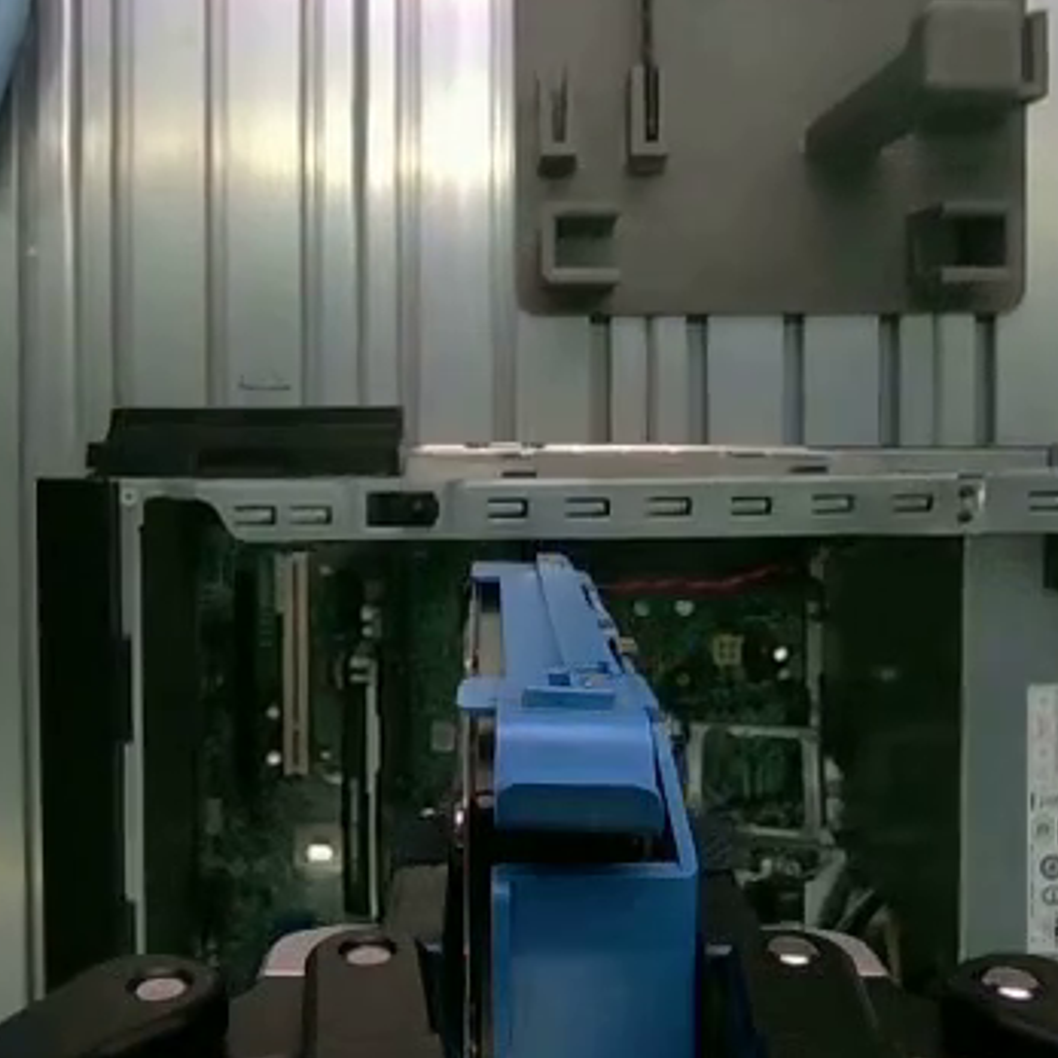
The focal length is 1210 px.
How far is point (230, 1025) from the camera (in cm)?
11.0
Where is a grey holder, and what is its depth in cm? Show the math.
Position in the image: (782, 56)
Edge pixels: (516, 39), (1044, 39)
Size in the image = 1044 − 516 = 528 px
Actual size ≈ 20.3 cm
Distance from the camera = focal length × actual size / size in the image = 1210 × 20.3 / 528 = 46.5 cm
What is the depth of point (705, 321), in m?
0.502
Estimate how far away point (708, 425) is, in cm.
50.0
